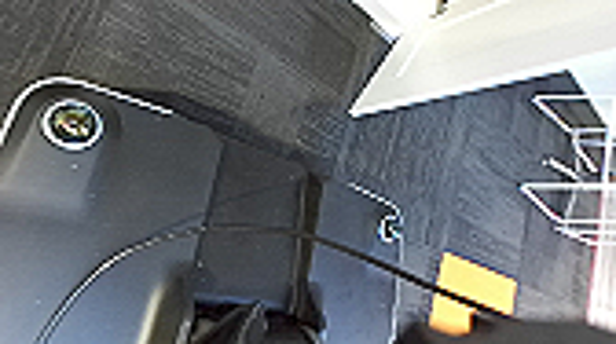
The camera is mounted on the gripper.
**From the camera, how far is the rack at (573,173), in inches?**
79.4

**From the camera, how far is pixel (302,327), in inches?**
19.1

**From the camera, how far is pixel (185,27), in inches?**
27.4

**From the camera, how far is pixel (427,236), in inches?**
47.0

